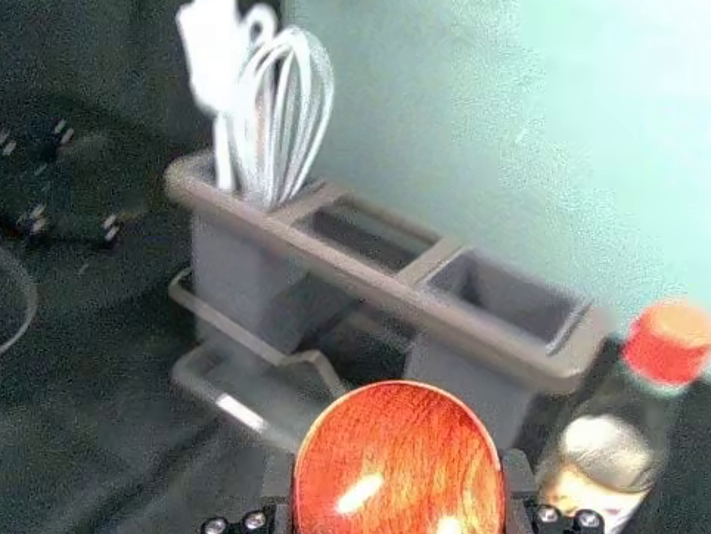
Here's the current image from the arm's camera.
<question>What distance separates the point at <410, 89> from the camera?</question>
<answer>33.0 in.</answer>
<question>distance camera the point at <407, 56></question>
<answer>32.3 in.</answer>
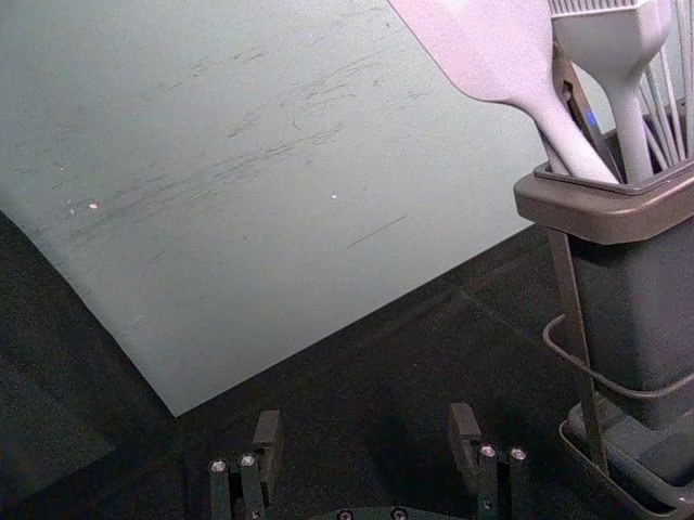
<question>What distance separates the point at <306, 342> from the camera?</question>
<answer>29.7 in.</answer>
<question>distance camera the point at <82, 498></question>
<answer>13.8 in.</answer>
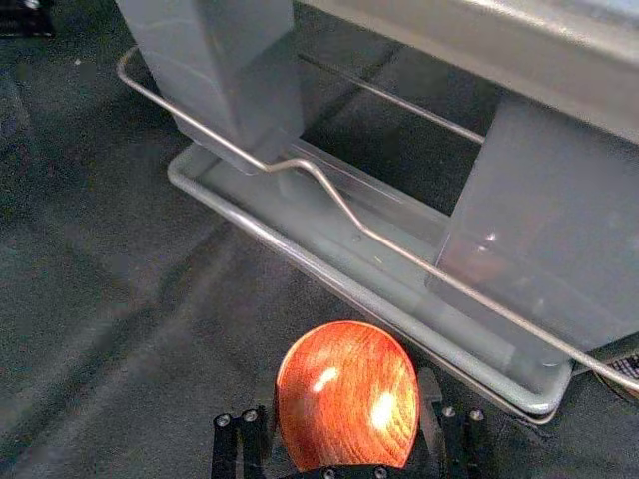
<question>What distance separates the point at <569, 371> from the camera?</question>
<answer>6.6 in.</answer>
<question>distance camera the point at <580, 438></question>
<answer>6.9 in.</answer>
